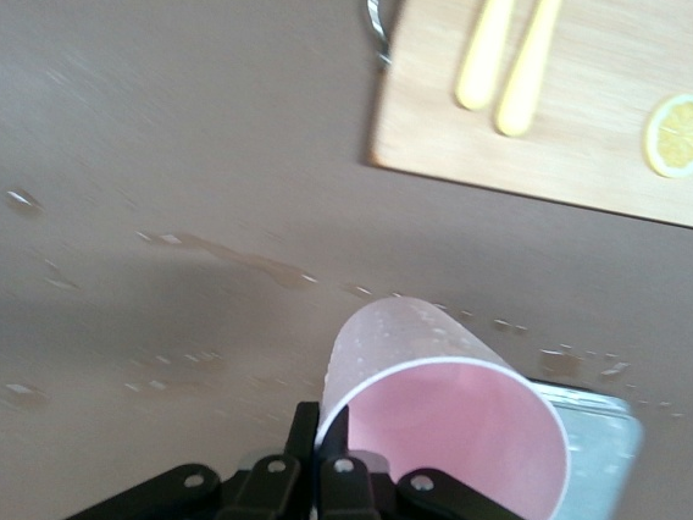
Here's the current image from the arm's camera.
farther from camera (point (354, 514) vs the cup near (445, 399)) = The cup near (445, 399)
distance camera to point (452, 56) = 0.298 m
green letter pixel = Not in frame
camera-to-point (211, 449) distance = 0.331 m
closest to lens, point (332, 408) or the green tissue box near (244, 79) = Not visible
